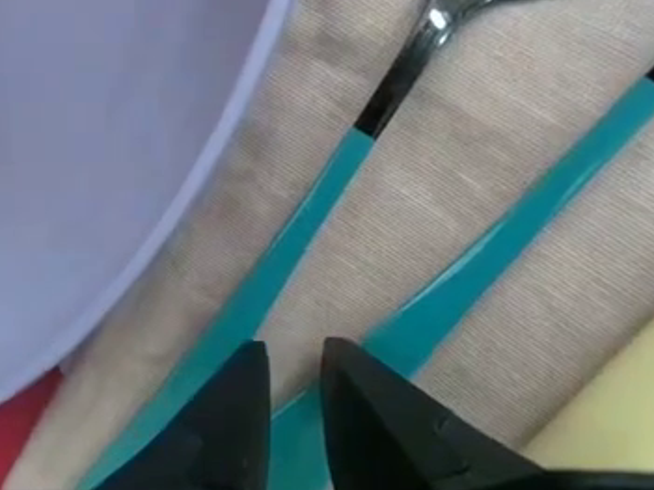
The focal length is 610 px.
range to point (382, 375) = 8.8 centimetres
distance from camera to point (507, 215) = 10.6 centimetres
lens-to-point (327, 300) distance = 11.2 centimetres
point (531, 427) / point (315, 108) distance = 6.6 centimetres
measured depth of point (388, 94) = 10.8 centimetres
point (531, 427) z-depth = 10.6 centimetres
